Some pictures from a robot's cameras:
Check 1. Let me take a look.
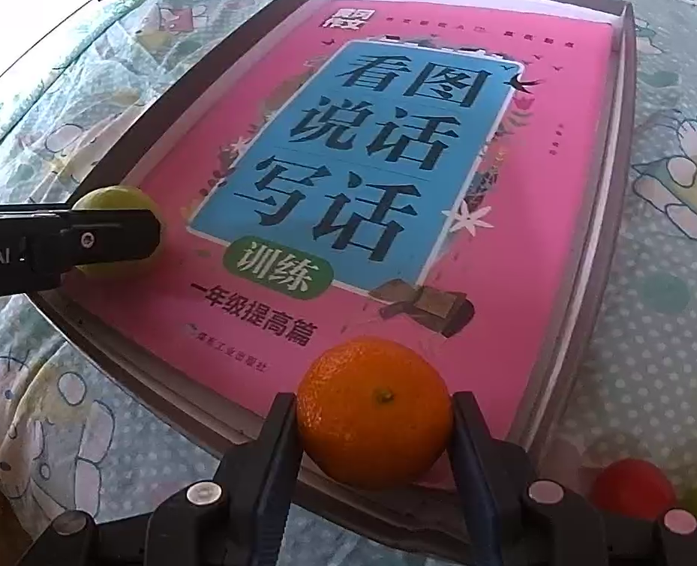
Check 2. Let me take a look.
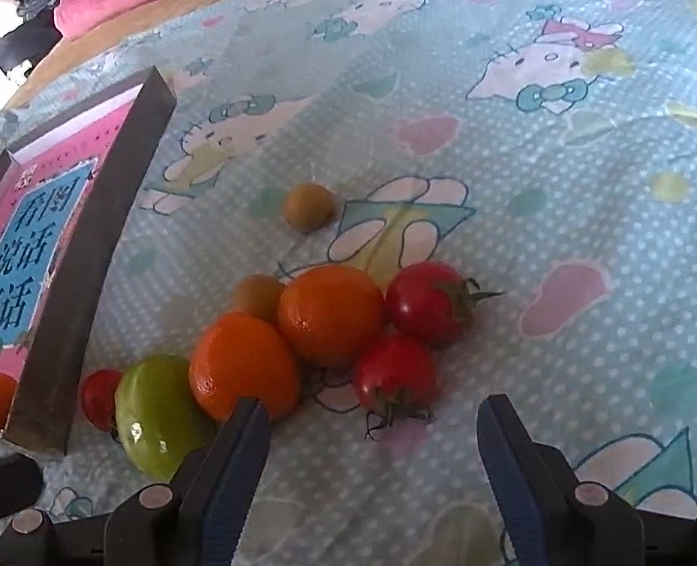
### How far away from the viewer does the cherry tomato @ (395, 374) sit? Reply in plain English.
The distance between the lens and the cherry tomato @ (395, 374) is 0.149 metres.

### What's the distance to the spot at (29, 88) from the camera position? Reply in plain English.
Relative to the camera, the spot at (29, 88) sits at a depth of 0.646 metres.

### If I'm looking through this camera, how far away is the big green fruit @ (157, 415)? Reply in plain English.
The big green fruit @ (157, 415) has a depth from the camera of 0.160 metres.

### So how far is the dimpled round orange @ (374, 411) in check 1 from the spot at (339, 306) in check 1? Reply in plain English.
The distance separating the dimpled round orange @ (374, 411) in check 1 and the spot at (339, 306) in check 1 is roughly 0.071 metres.

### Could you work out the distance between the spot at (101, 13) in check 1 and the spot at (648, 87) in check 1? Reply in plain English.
A string stretched from the spot at (101, 13) in check 1 to the spot at (648, 87) in check 1 would measure 0.607 metres.

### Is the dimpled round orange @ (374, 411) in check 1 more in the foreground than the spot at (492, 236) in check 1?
Yes.

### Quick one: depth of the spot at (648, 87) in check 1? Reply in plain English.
The distance from the camera to the spot at (648, 87) in check 1 comes out to 0.209 metres.

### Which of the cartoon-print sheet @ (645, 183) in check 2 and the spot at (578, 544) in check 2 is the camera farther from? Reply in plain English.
Given the cartoon-print sheet @ (645, 183) in check 2 and the spot at (578, 544) in check 2, the farther one from the lens is the cartoon-print sheet @ (645, 183) in check 2.

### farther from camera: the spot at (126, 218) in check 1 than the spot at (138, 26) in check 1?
No.

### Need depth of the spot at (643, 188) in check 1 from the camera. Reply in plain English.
The distance from the camera to the spot at (643, 188) in check 1 is 0.172 metres.

